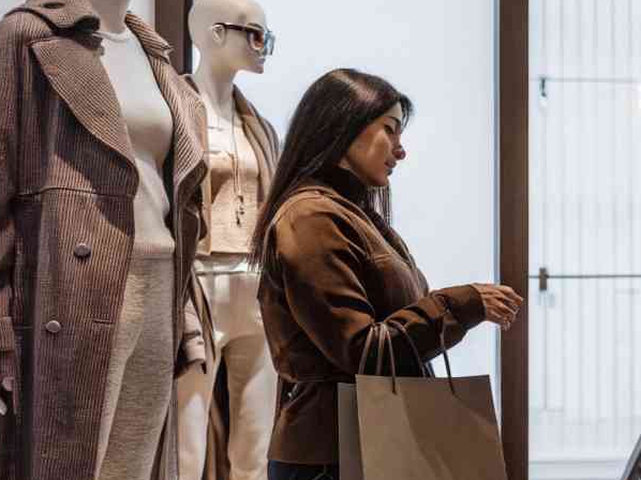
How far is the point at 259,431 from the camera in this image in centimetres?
222

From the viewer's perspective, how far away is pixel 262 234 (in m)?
1.69

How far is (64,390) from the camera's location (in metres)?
1.38

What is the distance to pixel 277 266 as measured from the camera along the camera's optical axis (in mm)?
1527

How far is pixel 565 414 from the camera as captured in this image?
474cm

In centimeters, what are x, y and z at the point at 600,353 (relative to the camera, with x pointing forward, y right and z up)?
(474, 150, -61)

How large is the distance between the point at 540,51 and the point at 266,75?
255cm

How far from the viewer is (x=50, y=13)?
1471 mm

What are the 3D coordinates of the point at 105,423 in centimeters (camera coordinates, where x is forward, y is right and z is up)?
(149, -35, -30)

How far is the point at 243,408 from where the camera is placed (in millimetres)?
2232

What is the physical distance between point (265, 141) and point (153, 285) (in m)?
0.80

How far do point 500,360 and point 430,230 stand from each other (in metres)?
0.46

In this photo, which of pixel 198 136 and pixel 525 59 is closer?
pixel 198 136

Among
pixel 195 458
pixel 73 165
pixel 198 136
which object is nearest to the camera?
pixel 73 165

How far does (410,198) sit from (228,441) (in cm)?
98

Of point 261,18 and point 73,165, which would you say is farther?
point 261,18

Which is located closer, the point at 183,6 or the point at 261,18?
the point at 261,18

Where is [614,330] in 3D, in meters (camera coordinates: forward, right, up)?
(4.74, 1.57, -0.48)

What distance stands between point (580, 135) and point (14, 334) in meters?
4.02

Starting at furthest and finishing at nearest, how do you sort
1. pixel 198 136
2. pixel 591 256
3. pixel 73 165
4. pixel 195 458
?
pixel 591 256
pixel 195 458
pixel 198 136
pixel 73 165

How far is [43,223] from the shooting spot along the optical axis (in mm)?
1413

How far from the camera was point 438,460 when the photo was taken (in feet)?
4.70

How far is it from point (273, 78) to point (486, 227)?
2.64 feet
